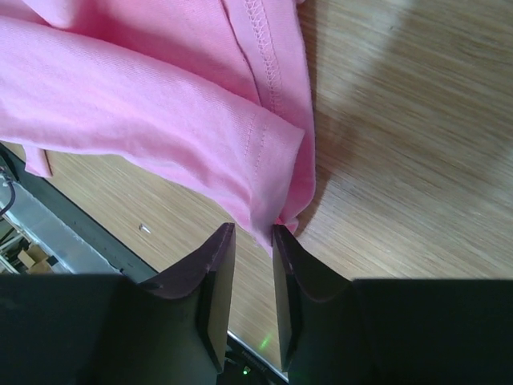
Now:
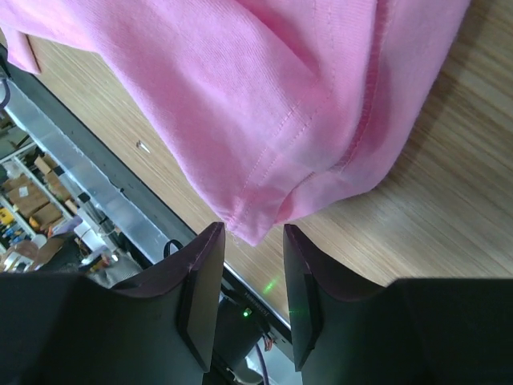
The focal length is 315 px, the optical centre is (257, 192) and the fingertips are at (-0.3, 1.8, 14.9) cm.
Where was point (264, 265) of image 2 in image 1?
[257, 319]
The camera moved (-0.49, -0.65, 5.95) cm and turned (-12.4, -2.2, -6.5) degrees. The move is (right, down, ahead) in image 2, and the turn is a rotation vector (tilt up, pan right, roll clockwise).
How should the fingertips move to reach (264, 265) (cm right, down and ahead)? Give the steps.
In image 1: (257, 319)
Lens distortion: small
Corrected for the turn = (257, 319) rotated by (12.4, 2.2, 6.5) degrees = (259, 245)
Parallax in y = 245 - 265 = -20 px
Pixels from centre = 245 - 192 = 53 px
Depth = (focal length * move down - pixels from centre * move ahead) / parallax = (315 * (-0.65) - 53 * 5.95) / (-20) = (-204.75 - 315.35) / (-20) = -520.1 / (-20) = 26.0 cm
Right of the camera = (x - centre x) * depth / focal length = (264 - 257) * 26.0 / 315 = 0.6 cm
Down from the camera = (y - centre y) * depth / focal length = (265 - 192) * 26.0 / 315 = 6.0 cm
Offset = (right, down, depth) - fingertips = (0.6, 6.0, 26.0) - (-0.3, 1.8, 14.9) = (0.9, 4.2, 11.1) cm
If I closed now, would that point be between the fingertips? no
